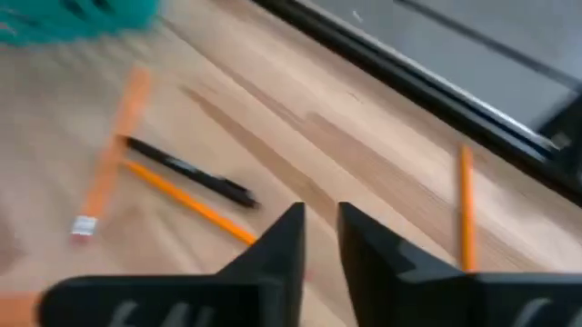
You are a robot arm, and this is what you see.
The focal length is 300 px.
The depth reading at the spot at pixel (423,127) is 263 millimetres.
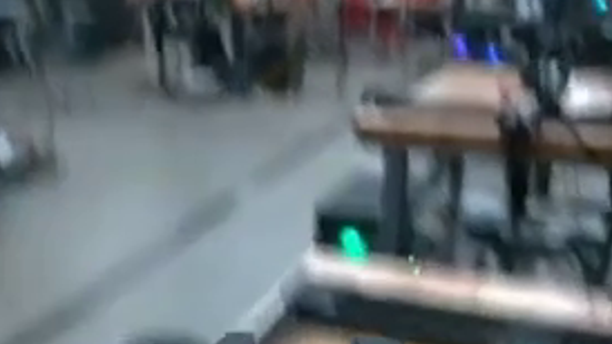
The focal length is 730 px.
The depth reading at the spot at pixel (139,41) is 5951 millimetres.
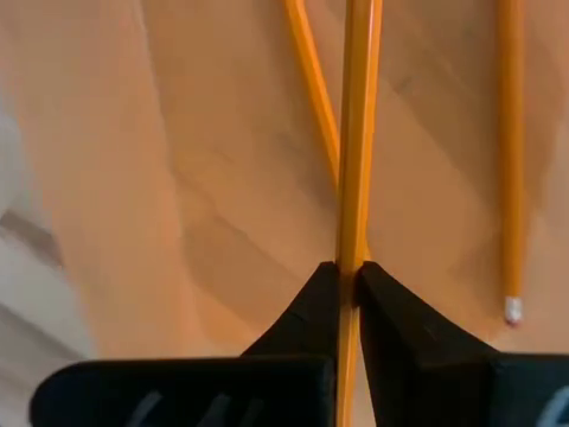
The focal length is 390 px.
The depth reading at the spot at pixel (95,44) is 153 millimetres.
